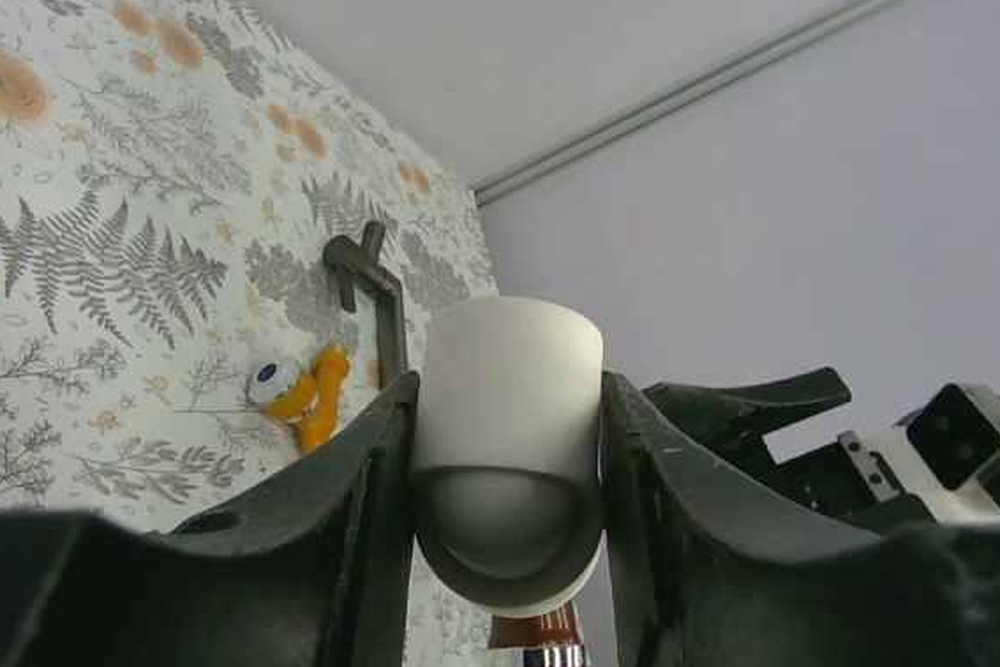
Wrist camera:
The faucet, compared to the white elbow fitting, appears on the left side in the image.
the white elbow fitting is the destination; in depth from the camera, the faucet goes closer
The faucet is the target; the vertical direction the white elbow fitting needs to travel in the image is up.
